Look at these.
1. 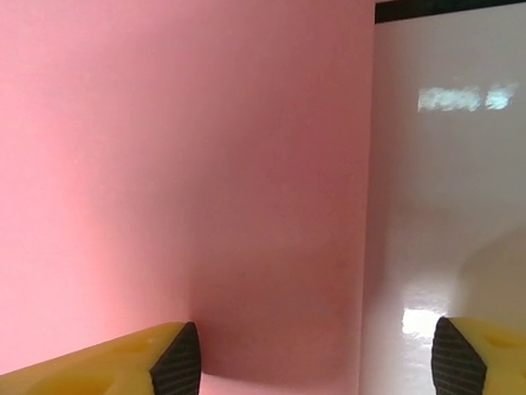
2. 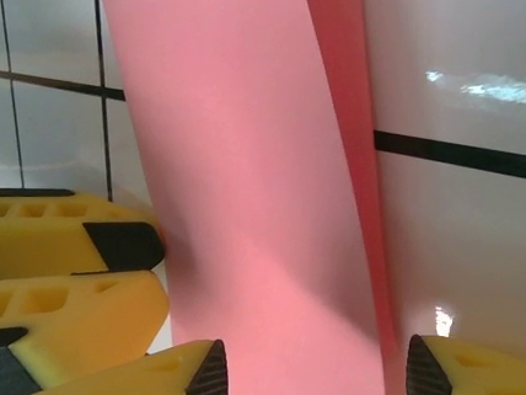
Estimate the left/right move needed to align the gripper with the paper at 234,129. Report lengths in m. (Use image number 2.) left: 0.021
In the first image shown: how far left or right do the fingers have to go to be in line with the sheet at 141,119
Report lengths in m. left: 0.041
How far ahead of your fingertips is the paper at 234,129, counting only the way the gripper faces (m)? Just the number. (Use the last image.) 0.050
